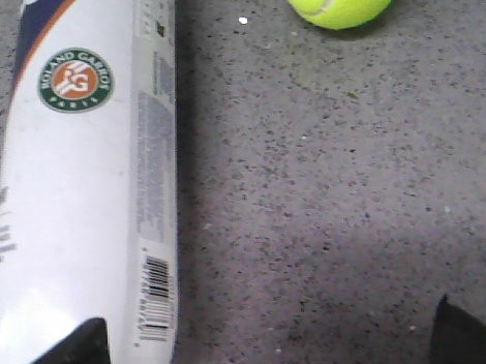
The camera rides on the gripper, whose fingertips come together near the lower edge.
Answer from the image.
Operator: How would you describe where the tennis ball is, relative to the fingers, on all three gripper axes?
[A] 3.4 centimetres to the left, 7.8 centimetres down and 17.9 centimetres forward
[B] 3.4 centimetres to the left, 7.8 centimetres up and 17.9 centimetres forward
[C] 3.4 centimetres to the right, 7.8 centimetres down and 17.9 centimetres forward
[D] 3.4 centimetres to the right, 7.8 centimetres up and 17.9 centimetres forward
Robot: D
